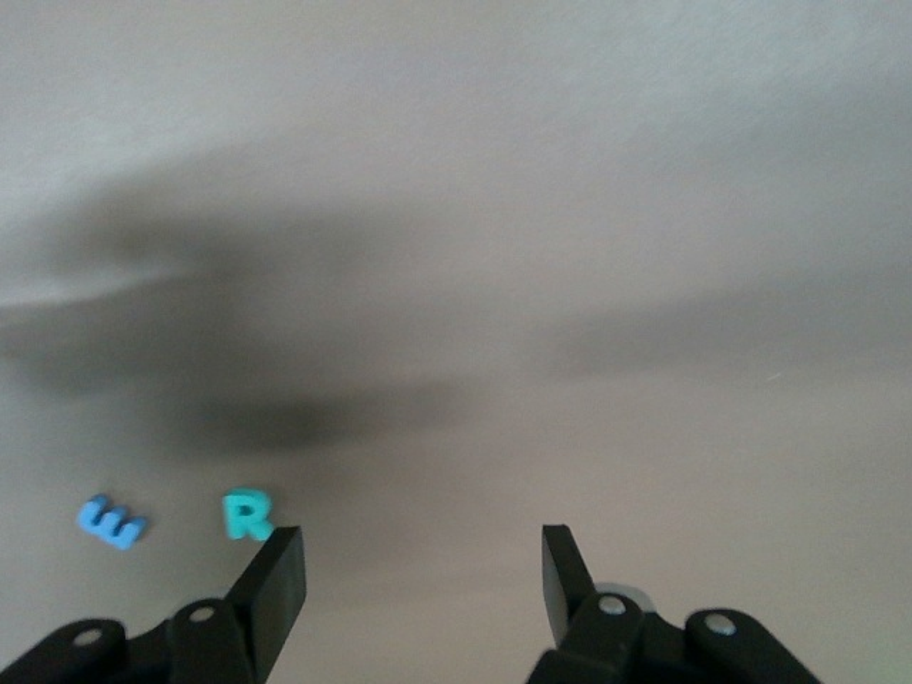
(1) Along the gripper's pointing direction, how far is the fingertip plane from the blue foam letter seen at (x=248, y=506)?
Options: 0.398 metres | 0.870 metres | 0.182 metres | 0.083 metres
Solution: 0.182 metres
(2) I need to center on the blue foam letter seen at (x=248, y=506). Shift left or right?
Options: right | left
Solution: left
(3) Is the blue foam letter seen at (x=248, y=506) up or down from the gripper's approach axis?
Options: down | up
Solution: down
